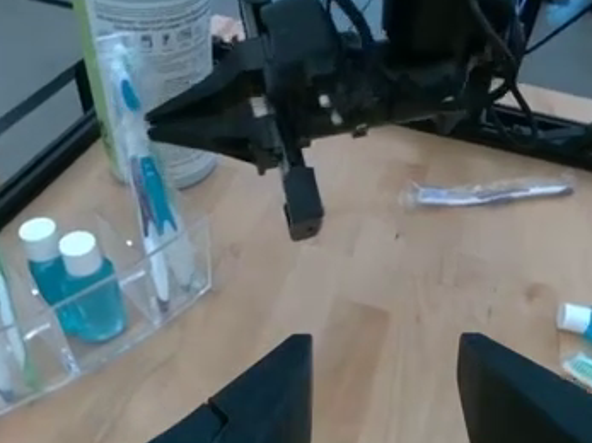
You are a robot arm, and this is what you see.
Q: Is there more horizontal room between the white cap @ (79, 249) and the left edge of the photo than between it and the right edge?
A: no
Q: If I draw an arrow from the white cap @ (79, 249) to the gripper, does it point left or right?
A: right
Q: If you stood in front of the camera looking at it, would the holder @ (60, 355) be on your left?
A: no
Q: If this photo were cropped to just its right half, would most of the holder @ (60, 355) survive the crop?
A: no
